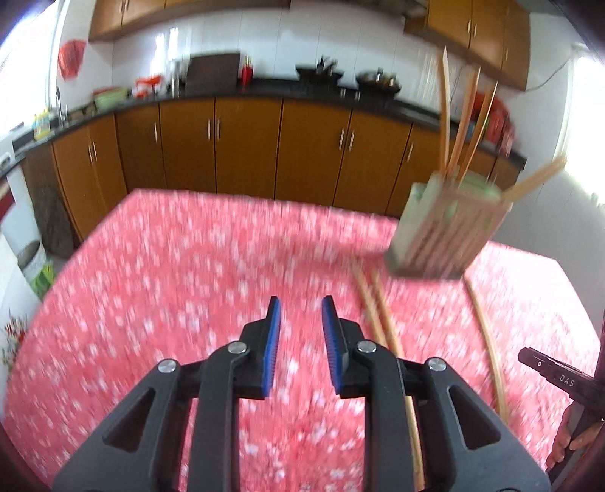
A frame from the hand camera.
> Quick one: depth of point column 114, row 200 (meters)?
Around 1.224 meters
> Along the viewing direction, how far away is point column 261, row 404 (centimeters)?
Around 15.6 centimeters
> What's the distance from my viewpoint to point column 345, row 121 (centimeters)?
Around 114.9 centimeters
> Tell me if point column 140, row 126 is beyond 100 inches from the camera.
Nope
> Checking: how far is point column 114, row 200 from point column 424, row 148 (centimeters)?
Around 211.5 centimeters
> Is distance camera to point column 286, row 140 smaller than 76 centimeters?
Nope
